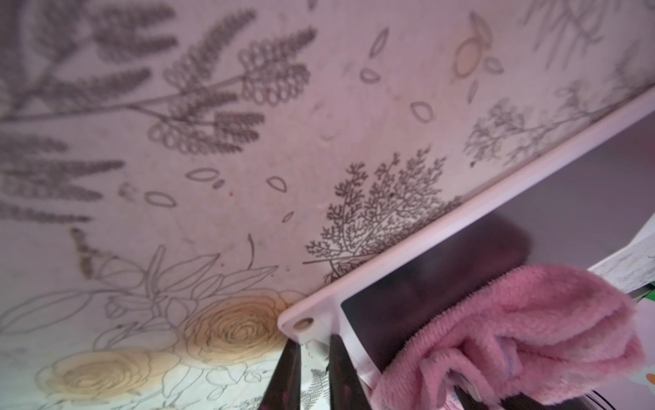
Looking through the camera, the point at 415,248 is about 8.5 cm away.
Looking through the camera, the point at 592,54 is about 6.4 cm away.
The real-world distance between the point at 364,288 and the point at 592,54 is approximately 9.4 cm.
